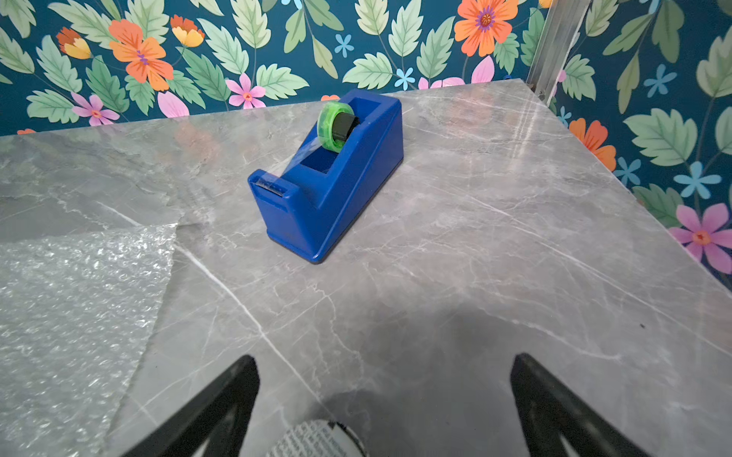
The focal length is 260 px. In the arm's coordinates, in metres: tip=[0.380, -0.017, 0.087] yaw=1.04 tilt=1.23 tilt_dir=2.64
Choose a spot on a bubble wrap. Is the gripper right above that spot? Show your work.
Bubble wrap: at (82, 288)
Going straight down, the gripper lands at: (389, 411)
Error right in the image ≈ -0.257 m
Error up in the image ≈ 0.082 m
Image right, in the arm's axes = (cos(yaw), sin(yaw)) = (cos(1.04), sin(1.04)) = (0.506, 0.862)
Image up, in the arm's axes = (-sin(yaw), cos(yaw)) = (-0.862, 0.506)
Move = error right × image right + error up × image up = -0.257 × (0.506, 0.862) + 0.082 × (-0.862, 0.506) = (-0.201, -0.180) m
Goal = tip + move = (0.380, -0.017) + (-0.201, -0.180) = (0.179, -0.197) m
Length of the move = √((-0.201)² + (-0.180)²) = 0.270 m
Lined up (within 0.02 m)? 0.270 ≥ 0.02, so no
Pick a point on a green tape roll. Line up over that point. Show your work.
Green tape roll: at (334, 108)
Going straight down, the gripper lands at: (389, 411)
Error right in the image ≈ -0.035 m
Error up in the image ≈ 0.179 m
Image right, in the arm's axes = (cos(yaw), sin(yaw)) = (cos(1.04), sin(1.04)) = (0.506, 0.862)
Image up, in the arm's axes = (-sin(yaw), cos(yaw)) = (-0.862, 0.506)
Move = error right × image right + error up × image up = -0.035 × (0.506, 0.862) + 0.179 × (-0.862, 0.506) = (-0.172, 0.060) m
Goal = tip + move = (0.380, -0.017) + (-0.172, 0.060) = (0.208, 0.043) m
Length of the move = √((-0.172)² + 0.060²) = 0.182 m
Already lined up (within 0.02 m)? 0.182 ≥ 0.02, so no
